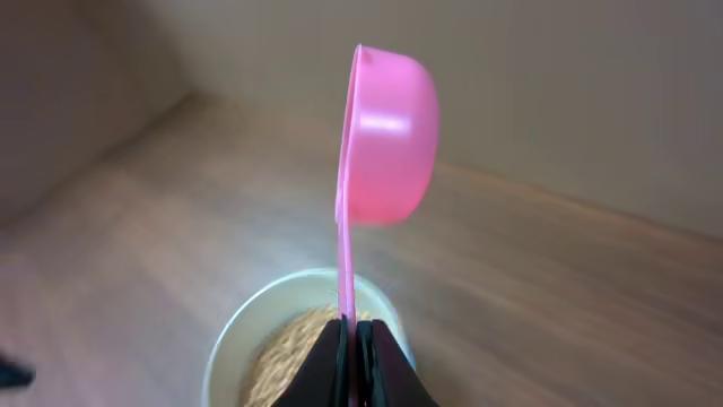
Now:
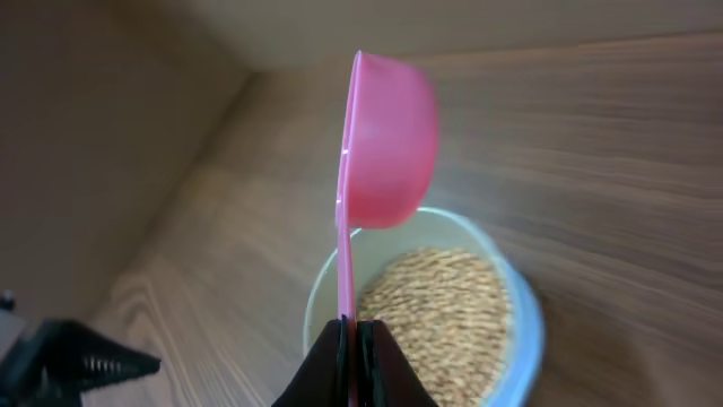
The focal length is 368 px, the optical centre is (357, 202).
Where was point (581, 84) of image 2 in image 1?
[476, 204]
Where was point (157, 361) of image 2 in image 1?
[33, 374]
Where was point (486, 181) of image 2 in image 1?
[392, 261]
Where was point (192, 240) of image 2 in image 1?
[75, 243]
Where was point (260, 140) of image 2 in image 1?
[186, 162]
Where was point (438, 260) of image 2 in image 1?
hidden
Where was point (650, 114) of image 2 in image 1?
[516, 242]
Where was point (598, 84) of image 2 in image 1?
[487, 208]
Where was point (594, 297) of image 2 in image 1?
[456, 375]
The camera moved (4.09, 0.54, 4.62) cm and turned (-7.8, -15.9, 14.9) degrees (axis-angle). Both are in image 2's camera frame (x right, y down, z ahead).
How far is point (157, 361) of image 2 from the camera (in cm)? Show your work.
Same point in image 1: (33, 374)
Lens distortion: small
Corrected for the turn = (33, 374) rotated by (7.8, 15.9, -14.9) degrees = (228, 345)
Shift in x = 228 - 157 = 71 px
Pixels from centre = 228 - 357 = -129 px
Depth = (focal length * move right - pixels from centre * move ahead) / shift = (368 * 4.09 - (-129) * 4.62) / 71 = (1505.12 - (-595.98)) / 71 = 2101.1 / 71 = 29.6 cm
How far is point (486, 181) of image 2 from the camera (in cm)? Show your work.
Same point in image 1: (392, 261)
Lens distortion: small
Corrected for the turn = (392, 261) rotated by (7.8, 15.9, -14.9) degrees = (507, 188)
Shift in x = 507 - 486 = 21 px
Pixels from centre = 507 - 357 = 150 px
Depth = (focal length * move right - pixels from centre * move ahead) / shift = (368 * 4.09 - 150 * 4.62) / 21 = (1505.12 - 693) / 21 = 812.12 / 21 = 38.7 cm
